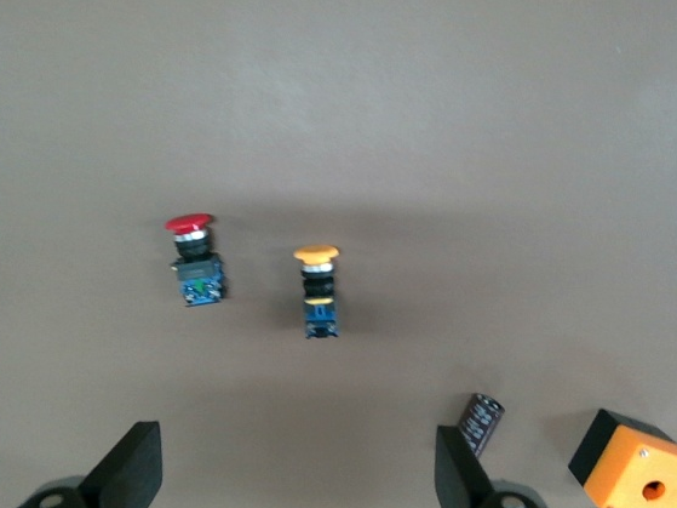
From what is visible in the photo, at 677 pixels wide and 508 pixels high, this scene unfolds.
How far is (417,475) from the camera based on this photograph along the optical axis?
1.609 feet

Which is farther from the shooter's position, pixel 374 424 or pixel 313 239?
pixel 374 424

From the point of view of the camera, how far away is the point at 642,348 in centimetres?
46.4

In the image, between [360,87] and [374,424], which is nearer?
[360,87]

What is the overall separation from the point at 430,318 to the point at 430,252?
0.065 m

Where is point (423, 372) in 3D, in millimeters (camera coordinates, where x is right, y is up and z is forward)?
(84, -118, 464)

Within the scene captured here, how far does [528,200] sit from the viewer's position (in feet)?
1.409

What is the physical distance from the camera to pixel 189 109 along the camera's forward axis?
0.406 m

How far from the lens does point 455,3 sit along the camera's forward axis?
39.3cm

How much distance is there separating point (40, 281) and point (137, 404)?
0.495 ft

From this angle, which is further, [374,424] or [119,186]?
[374,424]

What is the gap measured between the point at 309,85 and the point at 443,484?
1.140ft

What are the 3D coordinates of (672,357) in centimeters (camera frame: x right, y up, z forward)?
(33.5, -10.3, 46.7)

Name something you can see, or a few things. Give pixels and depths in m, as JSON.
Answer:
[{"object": "yellow-capped button", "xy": [317, 290], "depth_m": 0.416}, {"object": "red-capped button", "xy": [193, 257], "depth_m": 0.413}, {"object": "orange box", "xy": [640, 477], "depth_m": 0.423}, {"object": "black capacitor", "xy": [482, 423], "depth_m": 0.448}]

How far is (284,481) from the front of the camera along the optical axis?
48.9 cm

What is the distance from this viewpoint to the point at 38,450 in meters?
0.474

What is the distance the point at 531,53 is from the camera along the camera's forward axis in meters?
0.402
